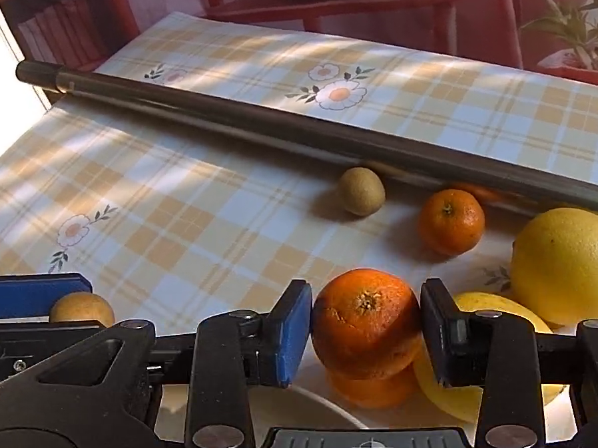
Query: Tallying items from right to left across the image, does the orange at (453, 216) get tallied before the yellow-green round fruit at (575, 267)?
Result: no
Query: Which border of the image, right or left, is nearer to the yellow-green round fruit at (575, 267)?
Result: right
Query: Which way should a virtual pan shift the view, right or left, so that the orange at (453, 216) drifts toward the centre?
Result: right
